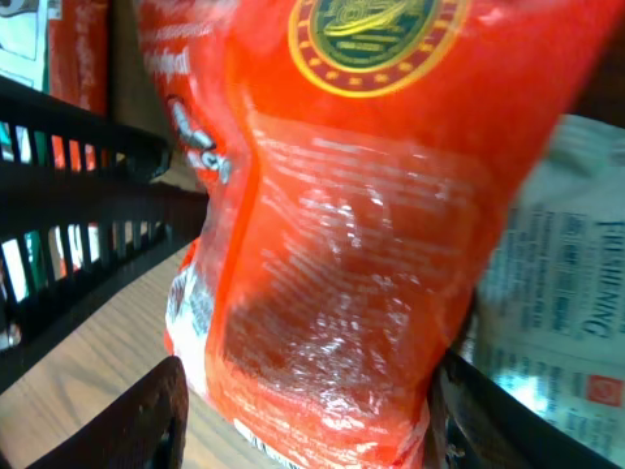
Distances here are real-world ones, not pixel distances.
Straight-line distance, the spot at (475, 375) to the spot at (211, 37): 9 centimetres.
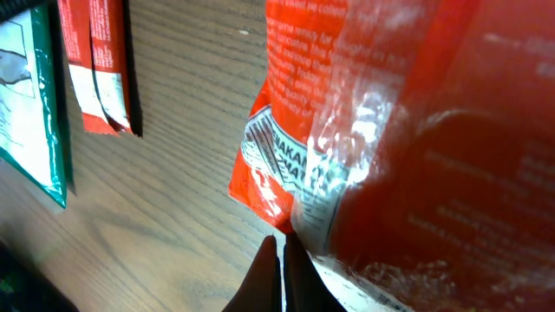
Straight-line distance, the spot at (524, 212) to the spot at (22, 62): 21 centimetres.
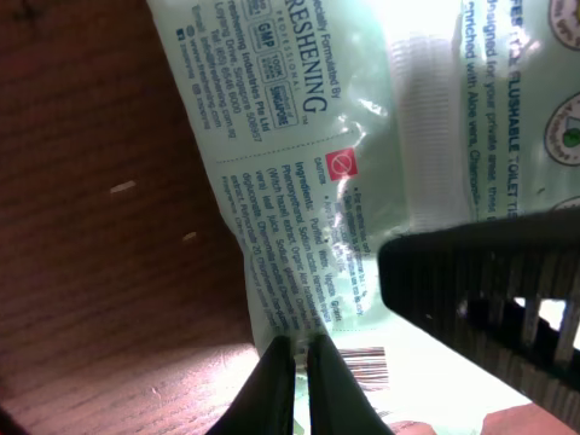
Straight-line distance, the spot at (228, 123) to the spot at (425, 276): 4 centimetres.
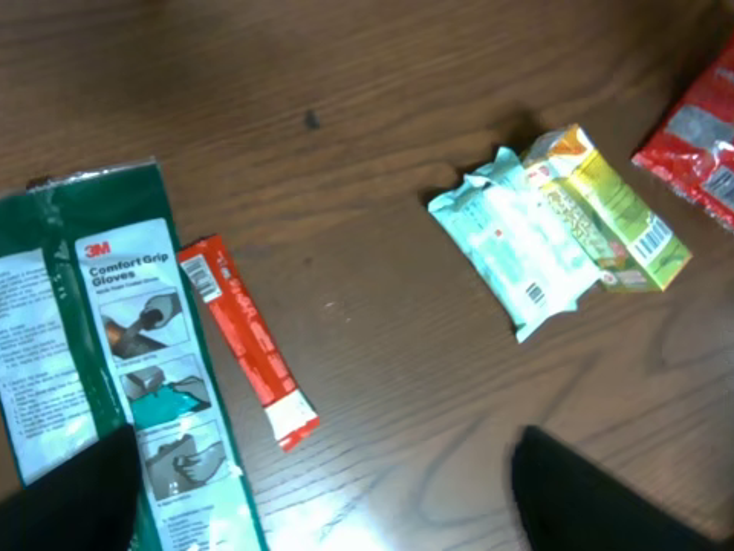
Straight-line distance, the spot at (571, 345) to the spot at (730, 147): 21 centimetres.
